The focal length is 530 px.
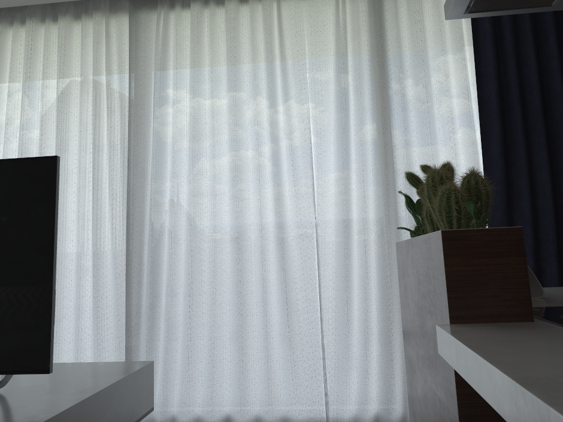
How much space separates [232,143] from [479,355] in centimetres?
238

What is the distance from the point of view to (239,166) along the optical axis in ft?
9.98

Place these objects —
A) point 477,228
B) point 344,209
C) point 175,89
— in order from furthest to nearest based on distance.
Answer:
point 175,89 > point 344,209 > point 477,228

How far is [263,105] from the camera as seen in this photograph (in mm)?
3112

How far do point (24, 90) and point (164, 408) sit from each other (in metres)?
2.08

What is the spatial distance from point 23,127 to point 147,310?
138 cm

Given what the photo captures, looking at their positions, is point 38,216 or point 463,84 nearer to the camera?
point 38,216

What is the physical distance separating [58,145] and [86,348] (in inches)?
47.7

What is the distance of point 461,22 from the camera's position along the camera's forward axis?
9.70 feet

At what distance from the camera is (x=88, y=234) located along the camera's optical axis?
10.5 ft

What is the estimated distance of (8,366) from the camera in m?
1.74

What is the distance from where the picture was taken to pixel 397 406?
2863mm

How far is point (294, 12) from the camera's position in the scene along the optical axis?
3.10 meters

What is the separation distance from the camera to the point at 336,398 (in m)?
2.91

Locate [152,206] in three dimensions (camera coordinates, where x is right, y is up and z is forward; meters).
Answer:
(-0.74, 0.03, 3.05)

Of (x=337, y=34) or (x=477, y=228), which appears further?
(x=337, y=34)

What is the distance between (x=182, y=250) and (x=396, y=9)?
1892 mm

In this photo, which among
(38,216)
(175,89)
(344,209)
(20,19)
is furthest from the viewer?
(20,19)

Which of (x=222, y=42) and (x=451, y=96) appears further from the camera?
(x=222, y=42)

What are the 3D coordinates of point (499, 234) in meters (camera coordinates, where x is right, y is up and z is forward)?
(0.48, -0.05, 1.18)

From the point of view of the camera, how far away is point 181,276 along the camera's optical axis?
309 centimetres

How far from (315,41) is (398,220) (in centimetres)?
116

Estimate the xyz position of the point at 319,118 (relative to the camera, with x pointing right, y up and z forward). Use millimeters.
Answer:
(221, 538, 3033)
